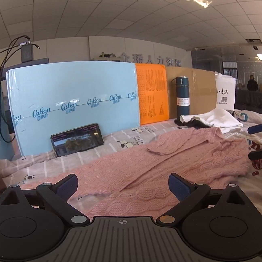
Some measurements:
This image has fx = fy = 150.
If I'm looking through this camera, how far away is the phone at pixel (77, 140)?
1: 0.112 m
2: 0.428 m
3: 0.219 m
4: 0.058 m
2

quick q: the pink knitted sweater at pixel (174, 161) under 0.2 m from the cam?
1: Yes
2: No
2

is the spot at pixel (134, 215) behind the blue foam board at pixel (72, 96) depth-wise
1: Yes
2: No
2

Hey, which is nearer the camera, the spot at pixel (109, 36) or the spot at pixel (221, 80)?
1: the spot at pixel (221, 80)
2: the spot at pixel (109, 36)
1

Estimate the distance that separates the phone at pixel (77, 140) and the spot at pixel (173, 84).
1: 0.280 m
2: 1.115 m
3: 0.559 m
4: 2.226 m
3

